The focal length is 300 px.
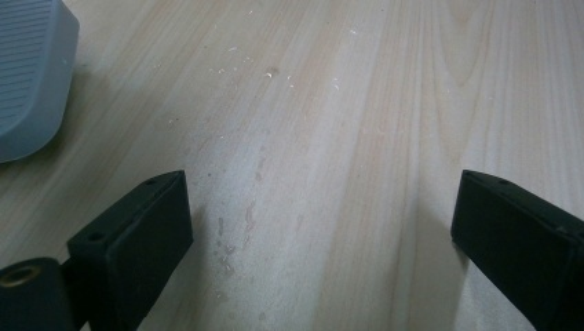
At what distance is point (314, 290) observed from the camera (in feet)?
0.300

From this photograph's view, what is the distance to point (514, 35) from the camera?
0.482 feet

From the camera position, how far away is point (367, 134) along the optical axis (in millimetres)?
118

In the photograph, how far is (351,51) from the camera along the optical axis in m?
0.140

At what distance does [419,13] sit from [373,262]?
13.1 cm

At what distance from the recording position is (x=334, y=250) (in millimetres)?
97

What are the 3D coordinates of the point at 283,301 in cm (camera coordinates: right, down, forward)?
(-0.3, 4.1, 9.0)

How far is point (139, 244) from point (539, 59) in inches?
7.04

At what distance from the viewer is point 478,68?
0.136 meters

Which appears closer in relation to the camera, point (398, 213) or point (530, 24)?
point (398, 213)

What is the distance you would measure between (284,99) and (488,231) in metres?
0.086

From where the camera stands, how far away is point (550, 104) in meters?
0.127

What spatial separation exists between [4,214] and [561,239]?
156 millimetres

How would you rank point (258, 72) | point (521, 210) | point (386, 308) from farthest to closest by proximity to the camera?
point (258, 72), point (386, 308), point (521, 210)

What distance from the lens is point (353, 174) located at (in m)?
0.110

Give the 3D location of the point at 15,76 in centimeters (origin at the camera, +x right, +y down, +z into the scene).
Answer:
(-8.3, -2.7, 8.9)

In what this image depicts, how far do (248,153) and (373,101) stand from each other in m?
0.057

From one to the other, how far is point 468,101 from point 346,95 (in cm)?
5.2

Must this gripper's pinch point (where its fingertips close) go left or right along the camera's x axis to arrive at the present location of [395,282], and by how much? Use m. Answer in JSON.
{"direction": "right", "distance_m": 0.023}

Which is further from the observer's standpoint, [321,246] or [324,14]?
[324,14]

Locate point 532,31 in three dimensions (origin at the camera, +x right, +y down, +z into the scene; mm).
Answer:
(120, -67, 148)

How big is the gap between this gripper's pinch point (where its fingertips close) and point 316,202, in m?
0.010

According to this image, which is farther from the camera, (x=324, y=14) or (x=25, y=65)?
(x=324, y=14)

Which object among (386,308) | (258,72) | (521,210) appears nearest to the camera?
(521,210)

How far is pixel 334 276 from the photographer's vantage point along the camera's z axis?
9.3cm

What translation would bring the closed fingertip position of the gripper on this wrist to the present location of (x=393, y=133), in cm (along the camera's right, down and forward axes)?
(3.1, -2.0, 0.5)

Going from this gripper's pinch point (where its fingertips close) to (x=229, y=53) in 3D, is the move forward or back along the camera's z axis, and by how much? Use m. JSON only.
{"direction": "forward", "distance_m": 0.025}
